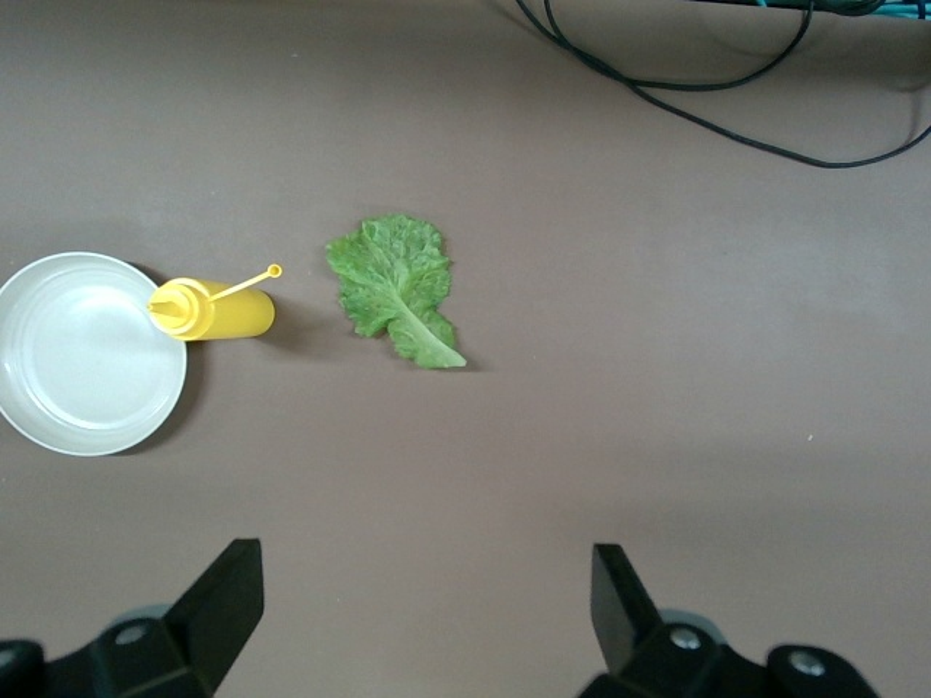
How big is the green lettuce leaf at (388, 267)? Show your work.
Physical size ≈ 13.6 cm
Endpoints: (381, 219), (403, 357)
Size in the image = √((403 - 381)² + (357 - 219)²) = 140 px
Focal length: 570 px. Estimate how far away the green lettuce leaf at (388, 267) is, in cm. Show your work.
Depth = focal length · physical size / size in the image = 570 · 13.6 / 140 = 55.4 cm
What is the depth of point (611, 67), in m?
0.547
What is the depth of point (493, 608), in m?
0.577
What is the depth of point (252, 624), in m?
0.145
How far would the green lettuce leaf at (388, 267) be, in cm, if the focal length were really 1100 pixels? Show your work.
Depth = focal length · physical size / size in the image = 1100 · 13.6 / 140 = 106.9 cm
